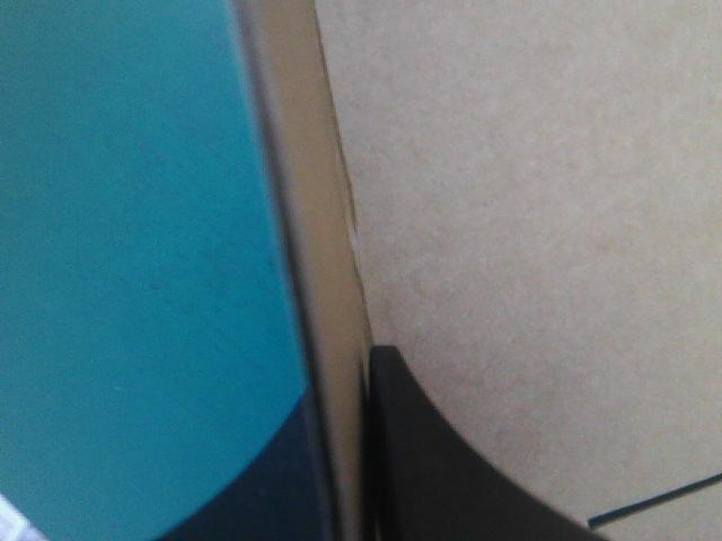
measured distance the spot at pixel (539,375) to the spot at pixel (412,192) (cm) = 10
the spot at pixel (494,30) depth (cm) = 22
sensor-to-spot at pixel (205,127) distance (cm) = 27
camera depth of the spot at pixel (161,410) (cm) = 34
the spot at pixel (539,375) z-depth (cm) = 25
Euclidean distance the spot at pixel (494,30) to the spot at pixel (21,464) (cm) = 44
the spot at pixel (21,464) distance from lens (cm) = 42
